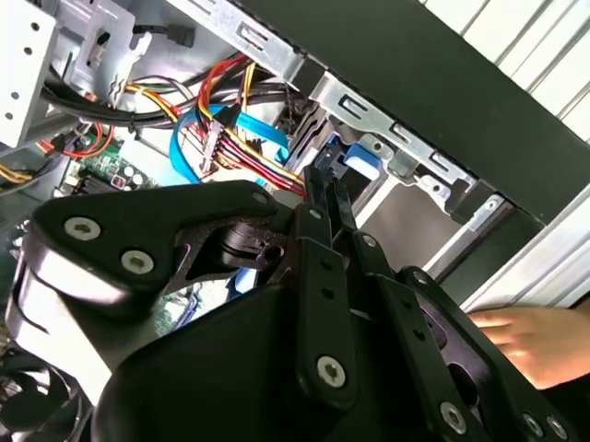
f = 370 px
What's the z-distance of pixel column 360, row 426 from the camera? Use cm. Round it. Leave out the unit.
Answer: 7
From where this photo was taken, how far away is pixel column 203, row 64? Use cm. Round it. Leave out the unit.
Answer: 29
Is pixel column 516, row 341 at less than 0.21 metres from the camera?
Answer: no
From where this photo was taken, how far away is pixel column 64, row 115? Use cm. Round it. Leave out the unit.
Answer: 27
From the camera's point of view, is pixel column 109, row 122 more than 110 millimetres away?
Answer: yes
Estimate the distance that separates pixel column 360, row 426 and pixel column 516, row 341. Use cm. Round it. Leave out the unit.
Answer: 40
